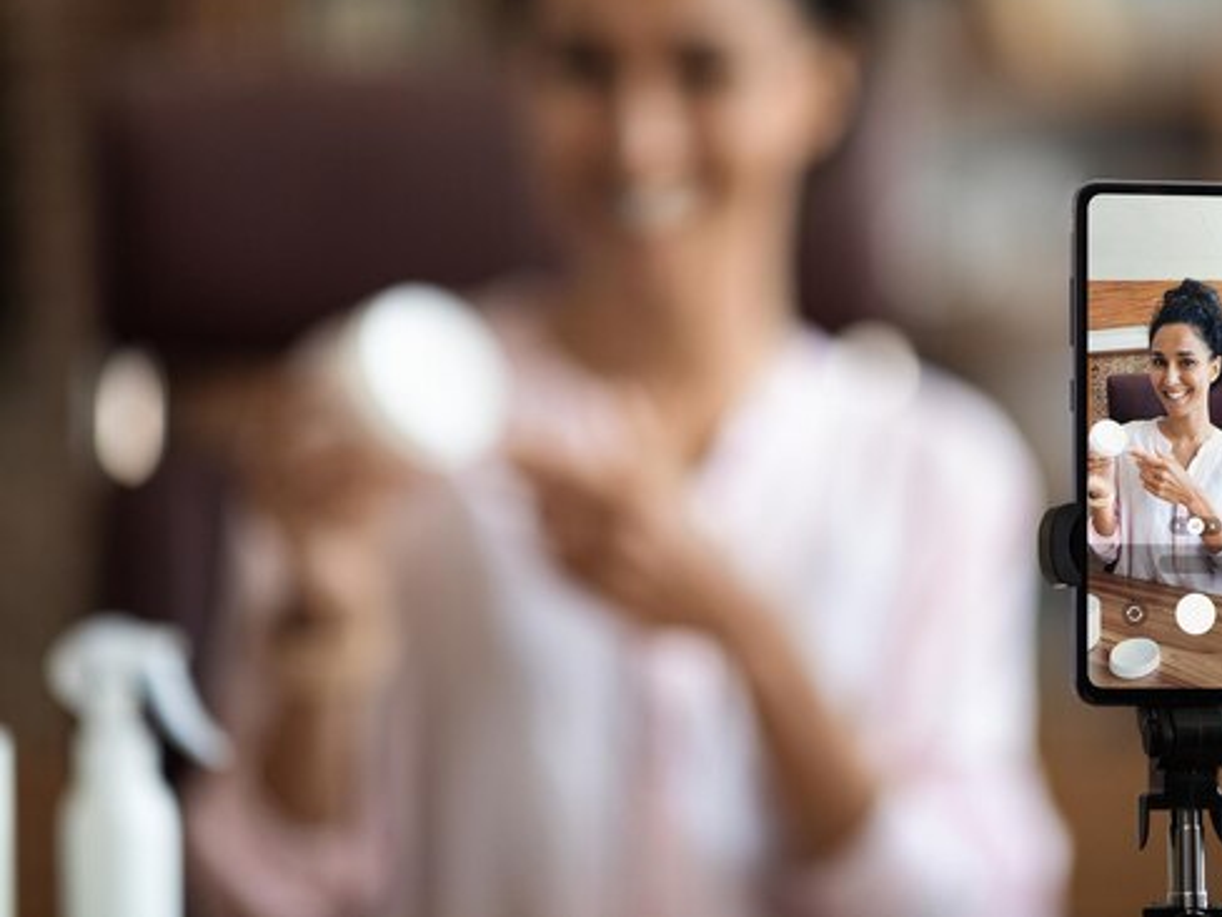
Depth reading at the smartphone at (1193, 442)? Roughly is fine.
Approximately 1.0 m.
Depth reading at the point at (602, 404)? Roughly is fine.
Approximately 2.0 m.
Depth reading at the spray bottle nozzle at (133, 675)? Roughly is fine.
Approximately 1.2 m.
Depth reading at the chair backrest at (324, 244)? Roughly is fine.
Approximately 1.9 m.
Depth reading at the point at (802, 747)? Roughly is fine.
Approximately 1.7 m.
